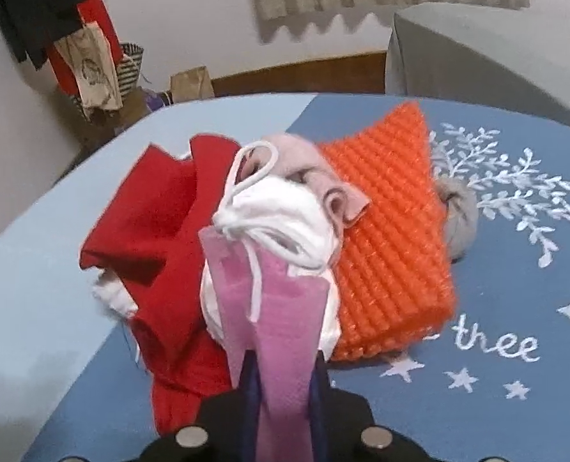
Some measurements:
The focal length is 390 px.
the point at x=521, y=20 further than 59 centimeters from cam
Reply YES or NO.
YES
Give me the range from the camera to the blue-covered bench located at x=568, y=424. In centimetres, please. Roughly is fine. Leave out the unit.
12
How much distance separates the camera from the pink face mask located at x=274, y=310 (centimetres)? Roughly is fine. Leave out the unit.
11
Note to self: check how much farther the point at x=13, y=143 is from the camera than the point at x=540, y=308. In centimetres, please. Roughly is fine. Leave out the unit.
99
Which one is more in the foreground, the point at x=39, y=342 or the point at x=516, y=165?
point at x=39, y=342
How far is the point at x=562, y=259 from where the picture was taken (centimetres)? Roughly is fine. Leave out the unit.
20
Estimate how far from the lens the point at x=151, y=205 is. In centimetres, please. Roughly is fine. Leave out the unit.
18
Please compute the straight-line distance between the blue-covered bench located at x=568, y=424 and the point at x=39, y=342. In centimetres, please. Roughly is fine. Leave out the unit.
31
